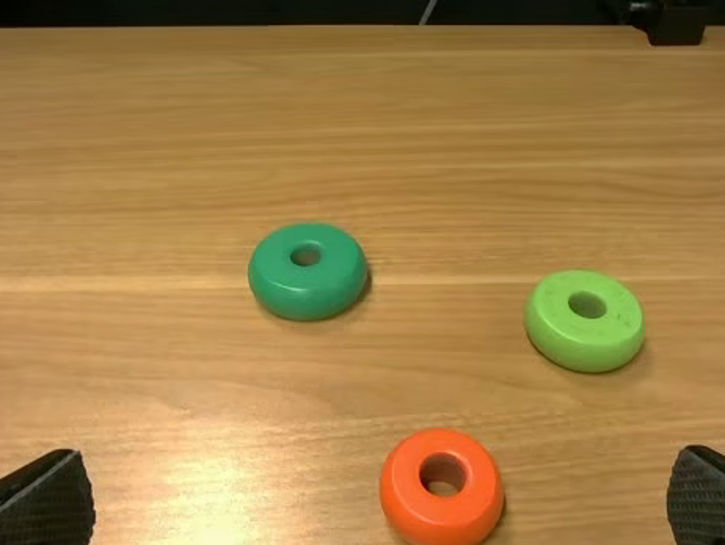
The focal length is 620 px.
estimated depth of the point at (642, 336) (cm): 26.4
the point at (386, 391) distance from the point at (250, 407) (cm): 5.8
the point at (615, 245) camera depth (cm): 33.4
the point at (688, 220)–the point at (642, 336) distance (cm): 12.2
more distant of the point at (165, 41) / the point at (386, 391): point at (165, 41)
distant one of the point at (361, 16), the point at (688, 220): point at (361, 16)
